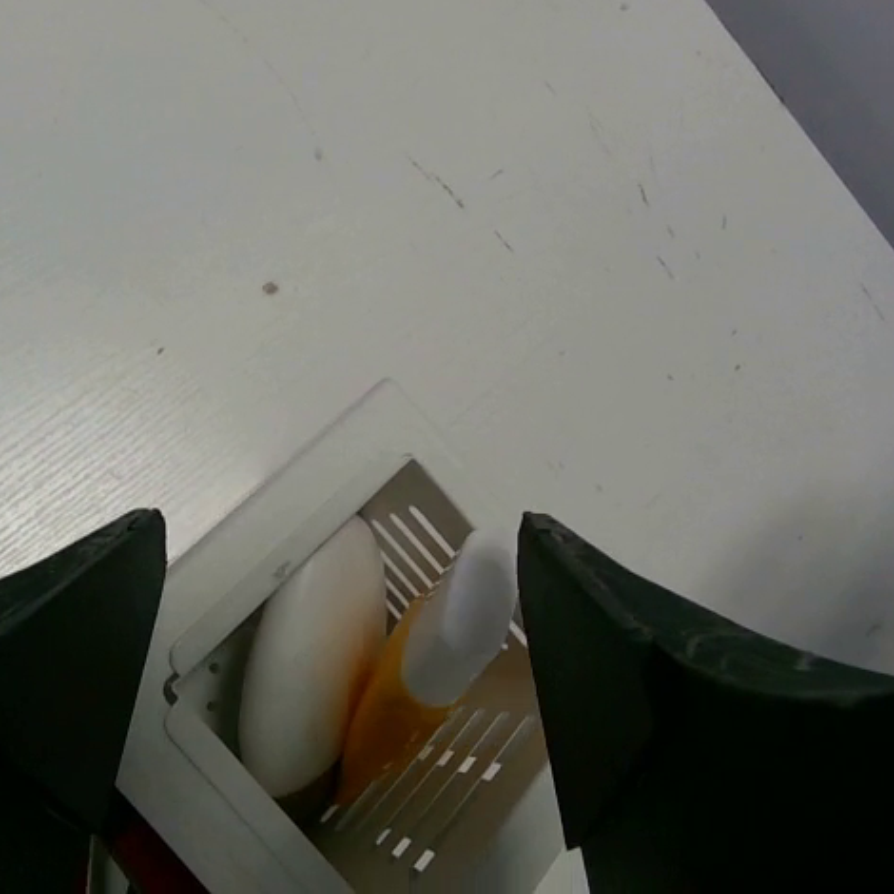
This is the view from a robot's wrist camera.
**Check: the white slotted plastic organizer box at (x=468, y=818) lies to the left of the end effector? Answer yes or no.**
no

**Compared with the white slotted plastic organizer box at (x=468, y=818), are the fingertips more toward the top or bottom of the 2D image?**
top

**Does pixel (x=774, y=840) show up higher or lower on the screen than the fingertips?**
lower

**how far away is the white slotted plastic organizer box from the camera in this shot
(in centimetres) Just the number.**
17.4

